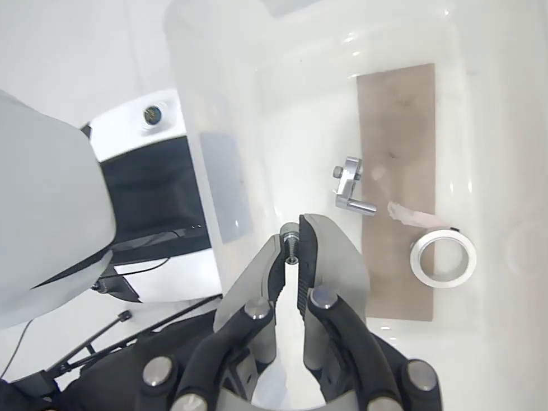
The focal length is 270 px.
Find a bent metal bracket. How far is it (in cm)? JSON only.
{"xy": [350, 192], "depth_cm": 22.4}
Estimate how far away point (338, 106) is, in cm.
22.8
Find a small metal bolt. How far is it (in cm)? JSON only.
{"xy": [289, 237], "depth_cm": 12.5}
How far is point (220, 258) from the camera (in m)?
0.182
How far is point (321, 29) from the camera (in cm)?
21.8
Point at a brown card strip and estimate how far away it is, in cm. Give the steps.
Position in the image: (398, 117)
Endpoints: (395, 70), (404, 319)
Size in the image = √((404 − 395)² + (319 − 70)²) = 249 px
Actual size ≈ 21.3 cm
Depth = focal length × actual size / size in the image = 270 × 21.3 / 249 = 23.1 cm
